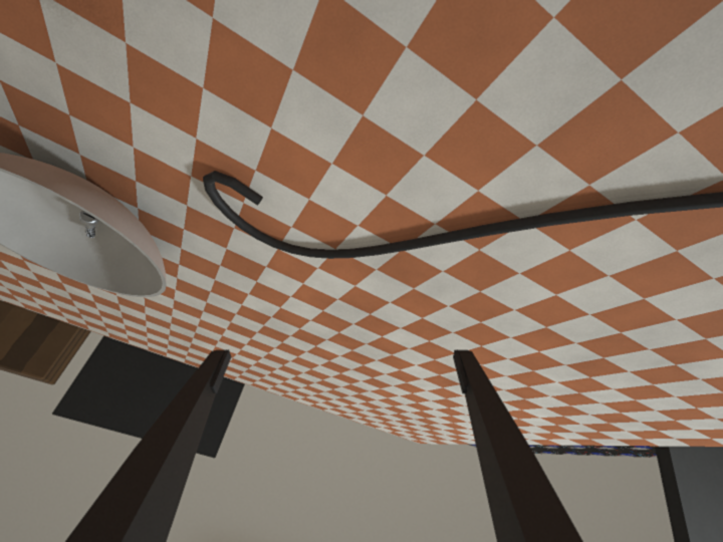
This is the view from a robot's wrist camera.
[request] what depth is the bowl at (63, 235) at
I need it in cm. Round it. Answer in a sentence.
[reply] The distance between the lens and the bowl at (63, 235) is 29 cm.
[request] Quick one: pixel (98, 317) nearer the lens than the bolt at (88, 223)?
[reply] no
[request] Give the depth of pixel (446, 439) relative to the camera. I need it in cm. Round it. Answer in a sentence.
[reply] The range from the camera to pixel (446, 439) is 72 cm.
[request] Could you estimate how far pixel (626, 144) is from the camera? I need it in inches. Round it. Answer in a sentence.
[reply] Pixel (626, 144) lies at roughly 5 in from the camera.
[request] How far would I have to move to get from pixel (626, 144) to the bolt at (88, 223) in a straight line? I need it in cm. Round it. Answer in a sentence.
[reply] The Euclidean distance from pixel (626, 144) to the bolt at (88, 223) measures 33 cm.
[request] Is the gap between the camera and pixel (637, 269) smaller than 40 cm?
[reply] yes
